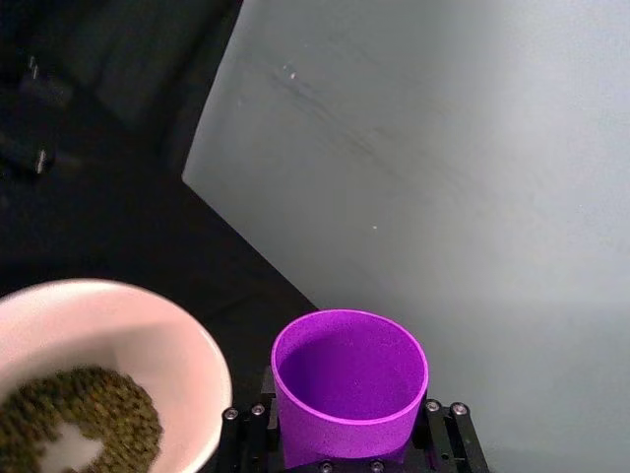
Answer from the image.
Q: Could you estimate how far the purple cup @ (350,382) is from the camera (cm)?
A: Maybe 16.0 centimetres.
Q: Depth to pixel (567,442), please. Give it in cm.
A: Pixel (567,442) sits about 65.7 centimetres away.
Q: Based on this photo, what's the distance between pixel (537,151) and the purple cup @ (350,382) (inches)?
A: Somewhere around 23.6 inches.
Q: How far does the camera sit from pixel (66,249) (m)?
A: It's about 0.354 metres away.
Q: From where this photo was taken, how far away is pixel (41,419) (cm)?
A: Approximately 22.2 centimetres.
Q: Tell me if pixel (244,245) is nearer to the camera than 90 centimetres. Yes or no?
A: Yes
